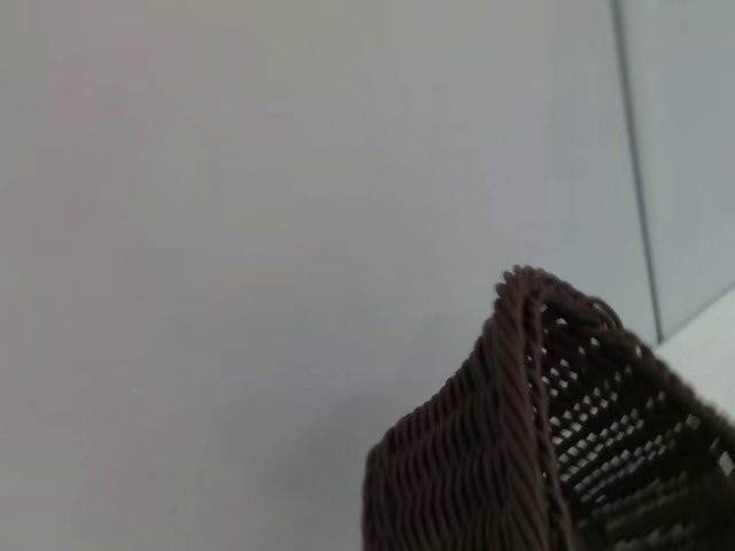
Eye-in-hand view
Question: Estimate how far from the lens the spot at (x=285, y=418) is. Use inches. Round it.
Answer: ~12 in

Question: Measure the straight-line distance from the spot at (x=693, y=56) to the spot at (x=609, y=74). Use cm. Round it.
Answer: ~7 cm

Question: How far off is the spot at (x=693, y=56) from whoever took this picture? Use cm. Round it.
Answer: ~39 cm

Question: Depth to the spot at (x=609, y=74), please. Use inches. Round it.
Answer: ~14 in

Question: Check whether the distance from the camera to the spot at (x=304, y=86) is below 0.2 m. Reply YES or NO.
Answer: NO

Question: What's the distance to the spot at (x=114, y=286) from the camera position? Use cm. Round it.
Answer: ~24 cm

